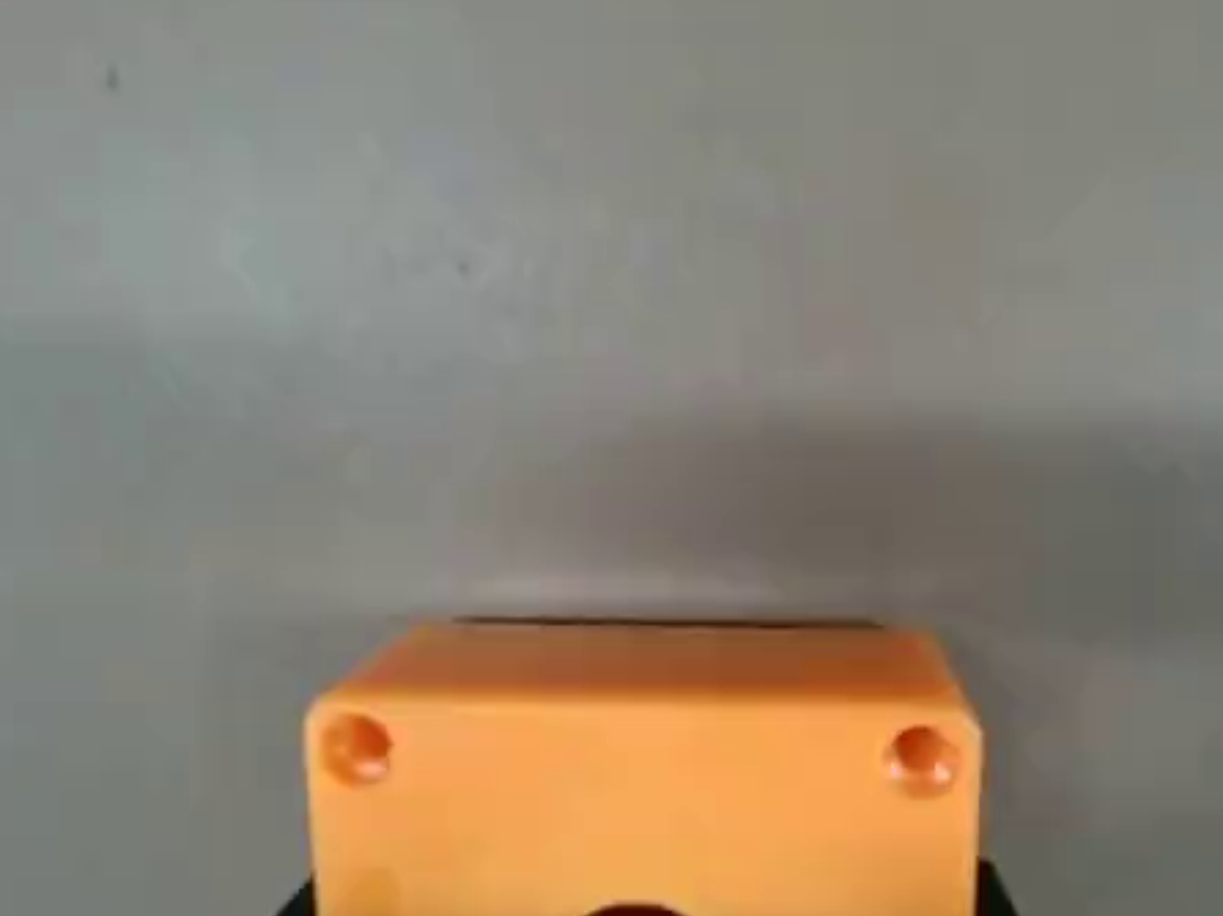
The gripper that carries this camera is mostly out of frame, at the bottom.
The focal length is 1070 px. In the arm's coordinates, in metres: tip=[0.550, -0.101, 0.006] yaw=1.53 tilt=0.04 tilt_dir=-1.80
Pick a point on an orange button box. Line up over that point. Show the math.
Orange button box: at (645, 889)
Going straight down, the gripper lands at: (664, 886)
Gap right in the image ≈ 0.002 m
Gap up in the image ≈ 0.015 m
Image right, in the arm's axes = (cos(yaw), sin(yaw)) = (cos(1.53), sin(1.53)) = (0.041, 0.999)
Image up, in the arm's axes = (-sin(yaw), cos(yaw)) = (-0.999, 0.041)
Move = gap right * image right + gap up * image up = 0.002 * (0.041, 0.999) + 0.015 * (-0.999, 0.041) = (-0.015, 0.003) m
New position = tip + move = (0.550, -0.101) + (-0.015, 0.003) = (0.535, -0.098) m
Distance to move = sqrt((-0.015)^2 + 0.003^2) = 0.015 m
Lined up to begin with (within 0.02 m)? 0.015 < 0.02, so yes
